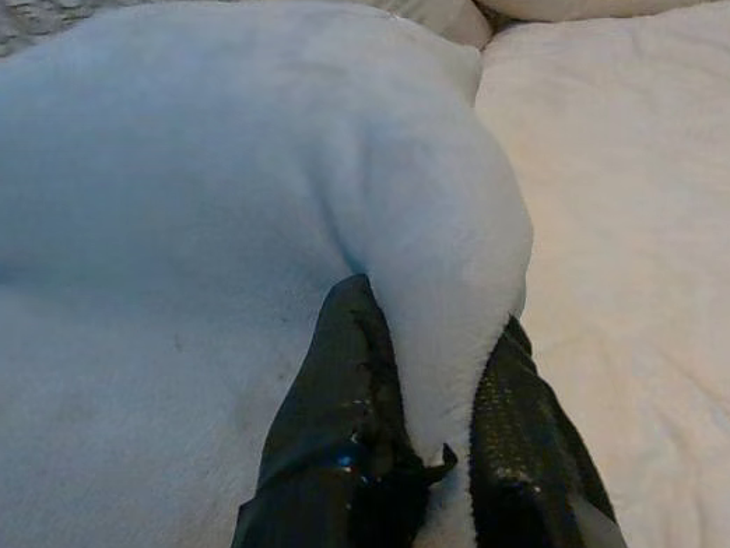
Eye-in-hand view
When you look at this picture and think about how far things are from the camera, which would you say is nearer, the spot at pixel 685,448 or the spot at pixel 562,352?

the spot at pixel 685,448

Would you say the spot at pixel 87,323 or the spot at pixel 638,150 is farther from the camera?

the spot at pixel 638,150

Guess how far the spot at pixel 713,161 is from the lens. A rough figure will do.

605mm

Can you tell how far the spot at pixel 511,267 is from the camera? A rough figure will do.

76mm

